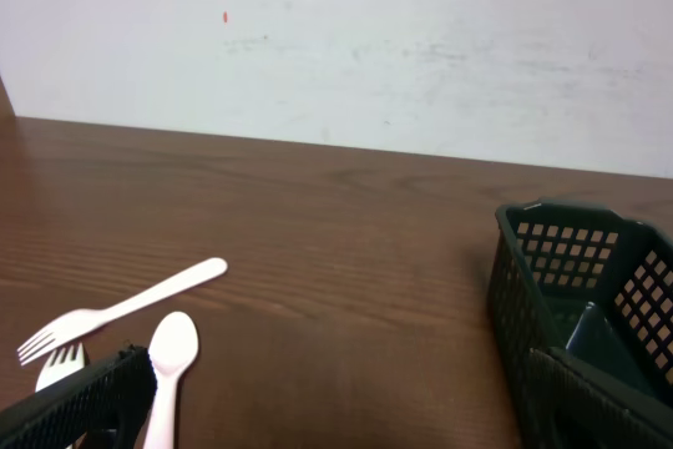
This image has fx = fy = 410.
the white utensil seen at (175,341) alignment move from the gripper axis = Left 11.8 cm, down 13.4 cm
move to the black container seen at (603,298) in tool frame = Right 23.2 cm, down 13.8 cm, forward 21.4 cm
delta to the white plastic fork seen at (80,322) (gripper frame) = Left 19.3 cm, down 12.7 cm, forward 16.8 cm
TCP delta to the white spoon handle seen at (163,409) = Left 10.9 cm, down 14.4 cm, forward 10.6 cm
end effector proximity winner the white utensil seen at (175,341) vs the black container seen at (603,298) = The white utensil
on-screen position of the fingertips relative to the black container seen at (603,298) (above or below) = Below
